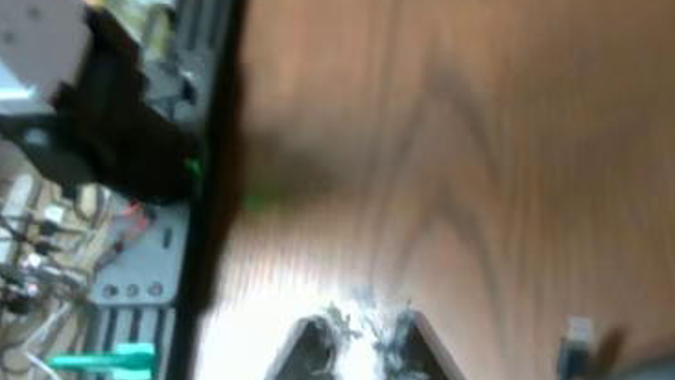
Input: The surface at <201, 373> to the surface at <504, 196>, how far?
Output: 22.1 centimetres
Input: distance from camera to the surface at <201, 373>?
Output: 39.2 centimetres
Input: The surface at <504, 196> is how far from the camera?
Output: 36.0 centimetres
